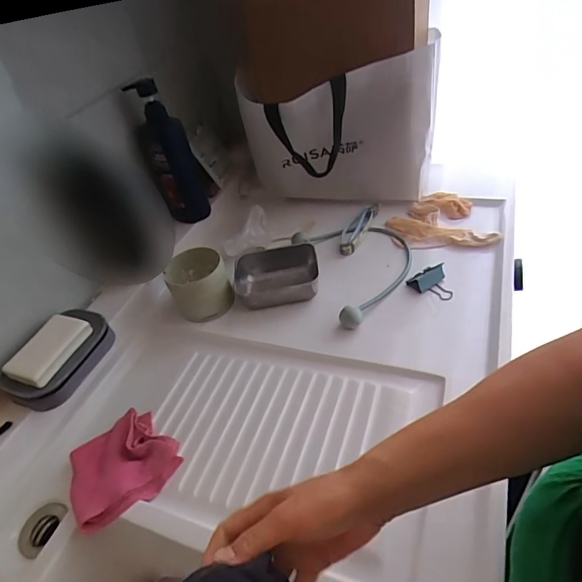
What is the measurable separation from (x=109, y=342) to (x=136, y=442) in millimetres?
165

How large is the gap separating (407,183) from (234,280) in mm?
420

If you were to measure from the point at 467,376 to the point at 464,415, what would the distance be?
1.191 ft

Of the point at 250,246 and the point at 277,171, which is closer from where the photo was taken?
the point at 250,246

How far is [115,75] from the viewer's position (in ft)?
2.23

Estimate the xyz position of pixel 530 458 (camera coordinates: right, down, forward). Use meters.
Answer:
(0.182, 0.127, 0.327)

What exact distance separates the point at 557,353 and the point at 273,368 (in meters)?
0.37

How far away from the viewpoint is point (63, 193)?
0.71 m

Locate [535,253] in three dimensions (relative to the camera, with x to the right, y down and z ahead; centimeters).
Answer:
(48.1, -7.3, 84.5)

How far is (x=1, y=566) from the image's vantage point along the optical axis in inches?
18.75

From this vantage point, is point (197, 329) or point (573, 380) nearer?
point (573, 380)

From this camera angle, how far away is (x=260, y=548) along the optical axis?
308mm

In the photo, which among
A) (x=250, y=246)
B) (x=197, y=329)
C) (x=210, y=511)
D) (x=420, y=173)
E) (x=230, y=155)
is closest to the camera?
(x=210, y=511)

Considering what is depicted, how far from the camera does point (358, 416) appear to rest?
553mm

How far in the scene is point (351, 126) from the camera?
748mm

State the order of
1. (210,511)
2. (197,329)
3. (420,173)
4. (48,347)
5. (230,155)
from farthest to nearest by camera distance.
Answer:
(230,155)
(420,173)
(197,329)
(48,347)
(210,511)

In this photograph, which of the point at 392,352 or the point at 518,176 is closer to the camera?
the point at 392,352

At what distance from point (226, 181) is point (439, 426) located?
75.6cm

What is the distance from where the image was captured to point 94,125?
28.39 inches

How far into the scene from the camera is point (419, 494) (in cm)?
33.5

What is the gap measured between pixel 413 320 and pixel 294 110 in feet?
1.27

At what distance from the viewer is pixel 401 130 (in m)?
0.77

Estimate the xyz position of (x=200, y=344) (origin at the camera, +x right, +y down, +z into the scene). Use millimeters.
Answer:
(-146, 86, 692)
